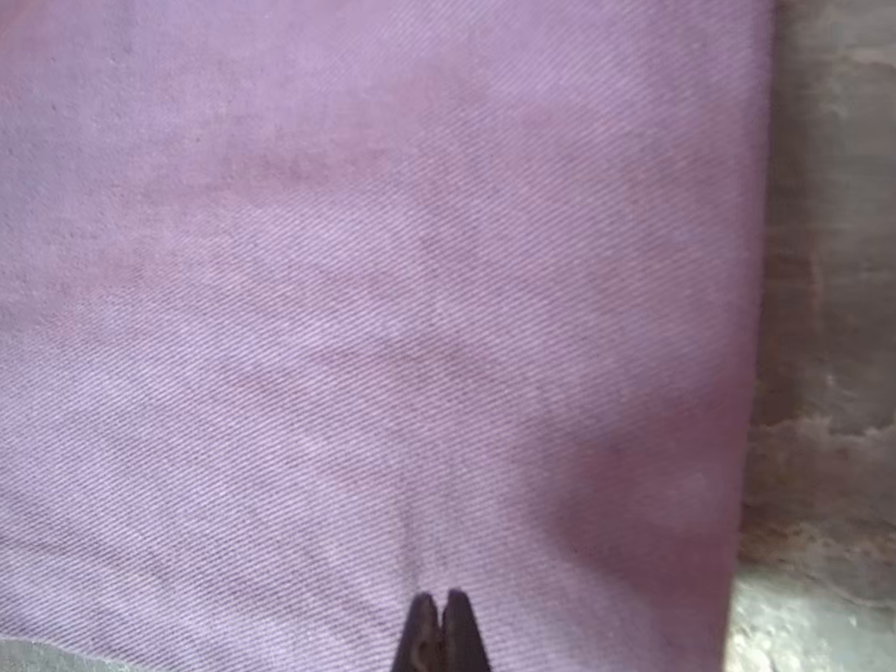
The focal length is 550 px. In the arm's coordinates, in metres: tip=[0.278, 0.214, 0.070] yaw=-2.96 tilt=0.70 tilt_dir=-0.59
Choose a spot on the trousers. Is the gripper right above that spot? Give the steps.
Trousers: pixel (252, 265)
Where the gripper would land: (539, 522)
Error right in the image ≈ -0.055 m
Error up in the image ≈ 0.062 m
Image right, in the arm's axes = (cos(yaw), sin(yaw)) = (cos(-2.96), sin(-2.96)) = (-0.984, -0.181)
Image up, in the arm's axes = (-sin(yaw), cos(yaw)) = (0.181, -0.984)
Move = error right * image right + error up * image up = -0.055 * (-0.984, -0.181) + 0.062 * (0.181, -0.984) = (0.065, -0.051) m
Target = tip + move = (0.278, 0.214) + (0.065, -0.051) = (0.343, 0.163) m
Distance to move = sqrt(0.065^2 + (-0.051)^2) = 0.083 m
Lined up (within 0.02 m)? 0.083 >= 0.02, so no
